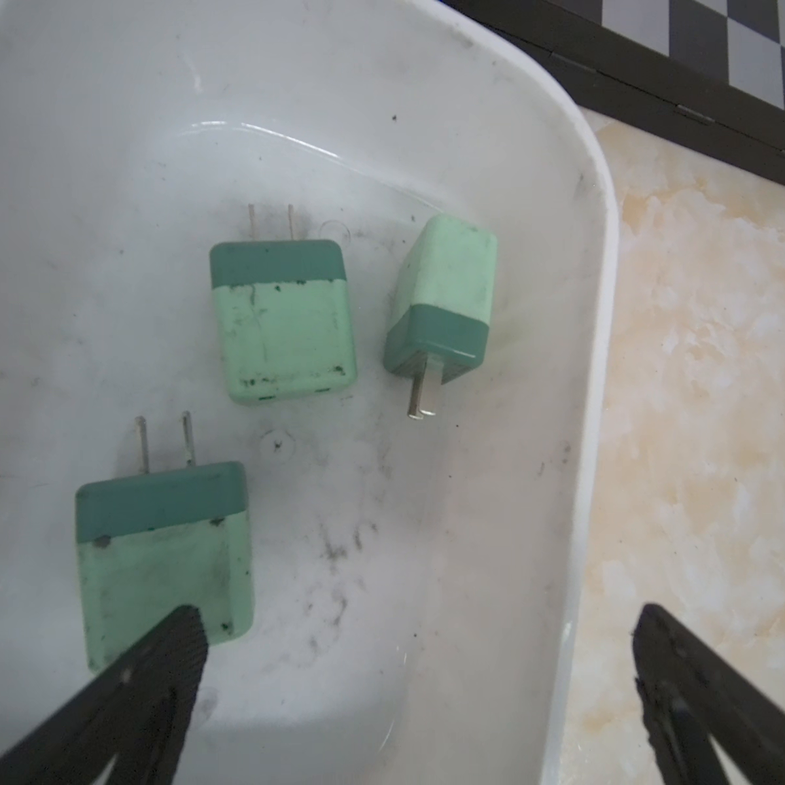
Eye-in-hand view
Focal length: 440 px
the white plastic tub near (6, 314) lateral position vs fingertips (mm; positive means right):
-109
estimated depth of the white plastic tub (mm):
115
